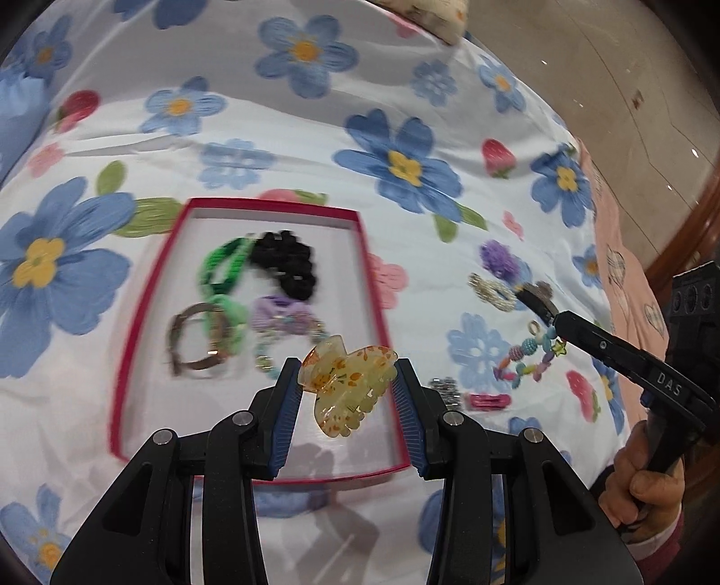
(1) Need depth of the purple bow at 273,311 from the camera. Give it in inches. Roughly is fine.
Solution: 9
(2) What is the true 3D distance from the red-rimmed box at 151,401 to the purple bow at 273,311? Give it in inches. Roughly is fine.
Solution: 5
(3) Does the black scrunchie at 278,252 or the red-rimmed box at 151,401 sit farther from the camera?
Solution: black scrunchie
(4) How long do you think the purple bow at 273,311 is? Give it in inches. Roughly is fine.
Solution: 2
